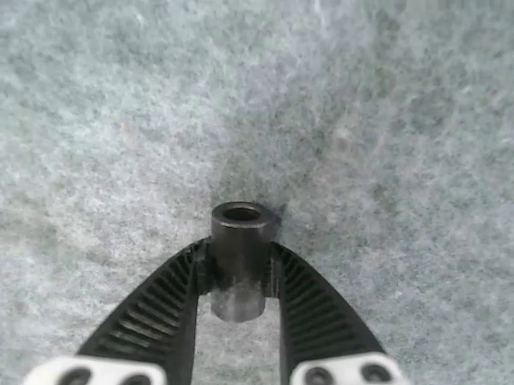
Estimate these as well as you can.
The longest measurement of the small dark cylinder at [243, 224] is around 3.8 centimeters.
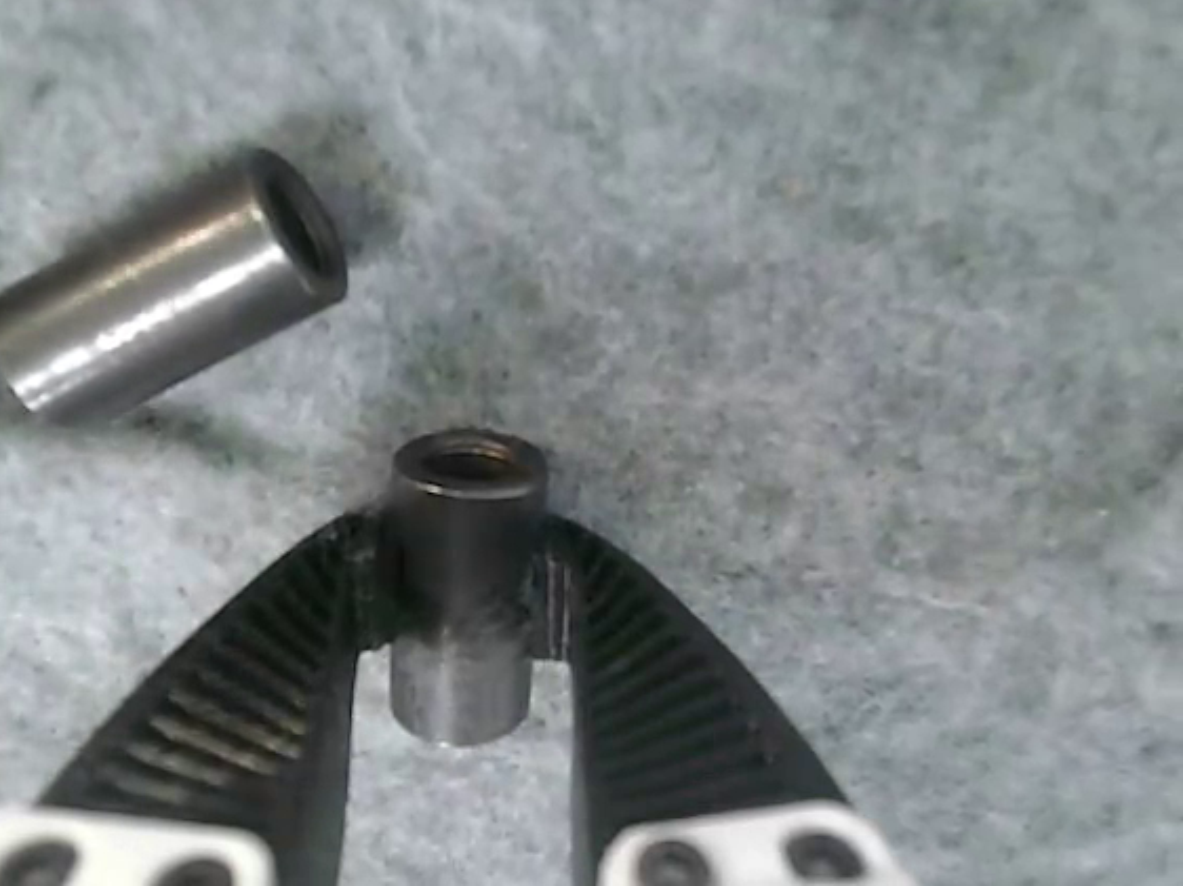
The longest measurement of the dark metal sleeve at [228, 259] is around 3.7 centimeters.
